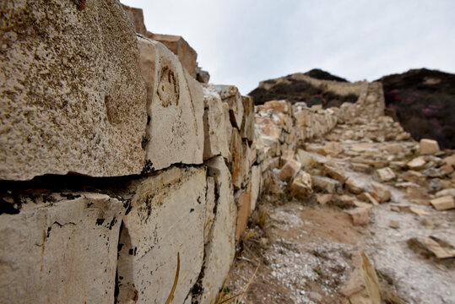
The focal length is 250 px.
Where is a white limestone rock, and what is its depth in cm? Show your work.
Position in the image: (171, 109)
Edges: (156, 41), (183, 163)
Size in the image = √((183 - 156)² + (163 - 41)²) = 125 px
Physical size ≈ 30.0 cm
Distance = focal length × physical size / size in the image = 250 × 30.0 / 125 = 60.0 cm
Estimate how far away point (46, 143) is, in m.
0.518
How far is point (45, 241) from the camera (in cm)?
52.3
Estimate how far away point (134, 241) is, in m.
0.579
